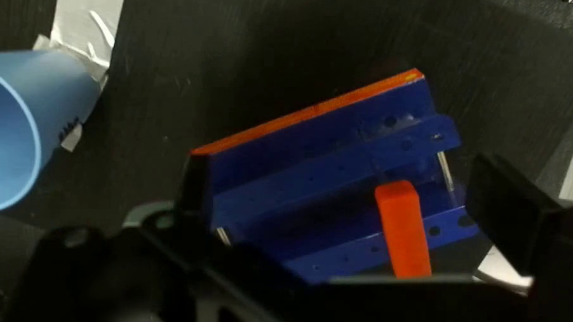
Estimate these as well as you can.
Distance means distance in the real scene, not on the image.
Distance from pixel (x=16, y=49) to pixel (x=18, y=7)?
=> Looks like 2.7 cm.
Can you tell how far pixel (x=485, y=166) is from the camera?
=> It's roughly 14.5 cm from the lens.
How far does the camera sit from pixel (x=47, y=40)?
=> 29.8 cm.
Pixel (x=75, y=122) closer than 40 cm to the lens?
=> Yes.
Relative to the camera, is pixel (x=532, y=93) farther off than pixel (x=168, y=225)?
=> Yes.
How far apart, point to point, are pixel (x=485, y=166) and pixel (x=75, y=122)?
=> About 24.3 cm apart.
